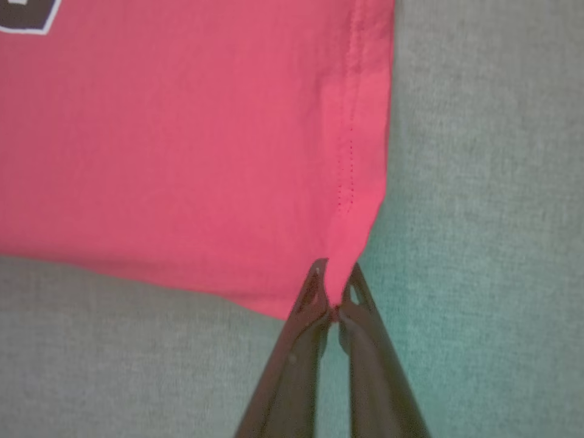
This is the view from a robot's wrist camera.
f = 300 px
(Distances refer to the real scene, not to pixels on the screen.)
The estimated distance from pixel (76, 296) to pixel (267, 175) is 100 mm.
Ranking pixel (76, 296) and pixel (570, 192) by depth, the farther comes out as pixel (76, 296).
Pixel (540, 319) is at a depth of 111 mm.
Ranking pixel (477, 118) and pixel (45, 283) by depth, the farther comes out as pixel (45, 283).
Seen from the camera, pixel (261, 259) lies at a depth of 117 mm.
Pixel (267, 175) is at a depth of 120 mm.
